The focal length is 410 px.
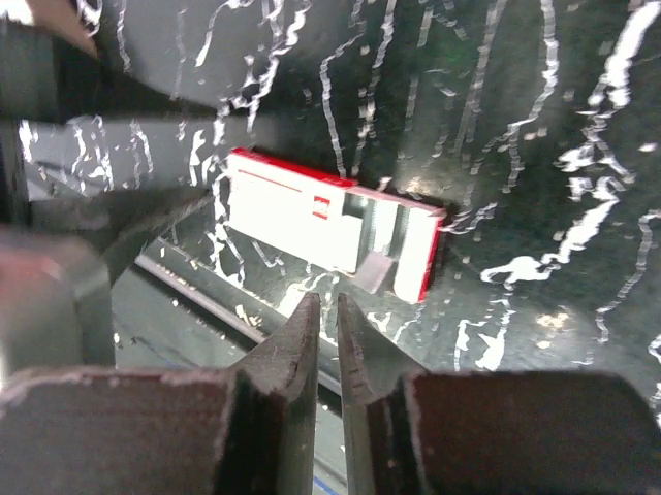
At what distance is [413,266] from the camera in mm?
161

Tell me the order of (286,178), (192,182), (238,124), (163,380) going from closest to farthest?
1. (163,380)
2. (286,178)
3. (238,124)
4. (192,182)

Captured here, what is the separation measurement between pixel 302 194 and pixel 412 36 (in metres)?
0.075

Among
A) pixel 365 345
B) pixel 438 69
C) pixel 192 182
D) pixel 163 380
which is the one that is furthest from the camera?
pixel 192 182

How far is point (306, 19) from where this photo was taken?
0.164 m

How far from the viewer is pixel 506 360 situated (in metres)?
0.160

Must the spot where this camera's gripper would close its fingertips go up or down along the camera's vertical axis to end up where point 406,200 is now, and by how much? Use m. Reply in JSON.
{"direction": "up", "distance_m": 0.040}

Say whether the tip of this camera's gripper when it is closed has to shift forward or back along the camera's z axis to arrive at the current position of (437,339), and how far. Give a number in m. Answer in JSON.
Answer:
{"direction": "forward", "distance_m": 0.026}

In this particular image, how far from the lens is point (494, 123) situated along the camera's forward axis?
0.448 feet

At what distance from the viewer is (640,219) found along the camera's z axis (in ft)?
0.398

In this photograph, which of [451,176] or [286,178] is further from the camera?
[286,178]

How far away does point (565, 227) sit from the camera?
134 millimetres

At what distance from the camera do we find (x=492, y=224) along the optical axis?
5.80 inches

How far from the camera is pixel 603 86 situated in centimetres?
11.7

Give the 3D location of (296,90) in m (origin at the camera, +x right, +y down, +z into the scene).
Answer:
(-0.017, -0.071, 0.177)

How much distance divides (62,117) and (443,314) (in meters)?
0.146

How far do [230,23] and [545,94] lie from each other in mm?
142

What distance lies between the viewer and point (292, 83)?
0.582 ft

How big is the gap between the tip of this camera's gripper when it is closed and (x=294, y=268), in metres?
0.066

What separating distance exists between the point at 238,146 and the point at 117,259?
3.43 inches

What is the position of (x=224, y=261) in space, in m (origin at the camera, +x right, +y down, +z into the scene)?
(-0.066, 0.006, 0.244)

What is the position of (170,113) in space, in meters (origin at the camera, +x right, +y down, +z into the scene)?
(-0.067, -0.056, 0.163)

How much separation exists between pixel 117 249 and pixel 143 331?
20.7cm

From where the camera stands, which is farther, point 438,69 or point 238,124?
point 238,124

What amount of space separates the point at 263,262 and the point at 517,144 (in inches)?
5.55

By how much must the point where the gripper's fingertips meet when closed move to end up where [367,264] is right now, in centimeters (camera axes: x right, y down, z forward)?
(1.6, -1.4, 2.2)

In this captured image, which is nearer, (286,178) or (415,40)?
(415,40)
